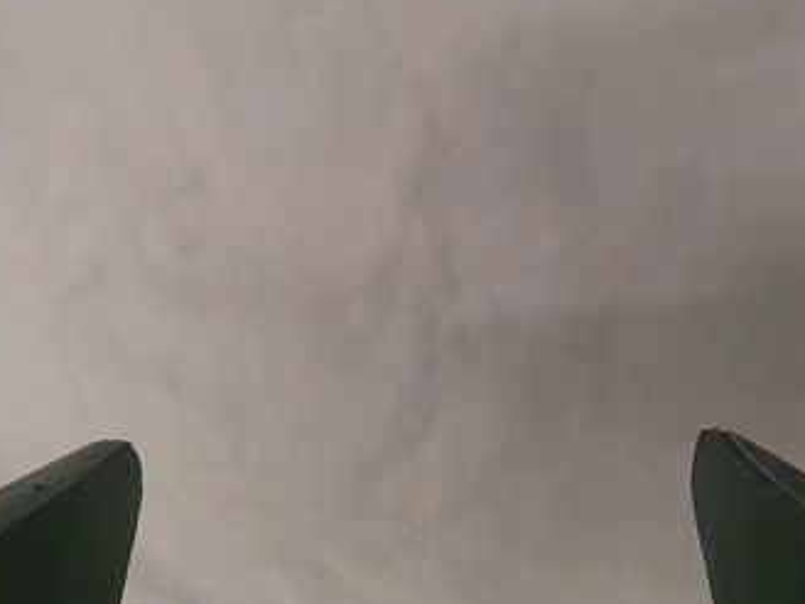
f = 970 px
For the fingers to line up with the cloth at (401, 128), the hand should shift 0.004 m left.
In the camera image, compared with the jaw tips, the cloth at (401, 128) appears higher.
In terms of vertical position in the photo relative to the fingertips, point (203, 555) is further down.
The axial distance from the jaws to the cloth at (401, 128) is 0.085 m.
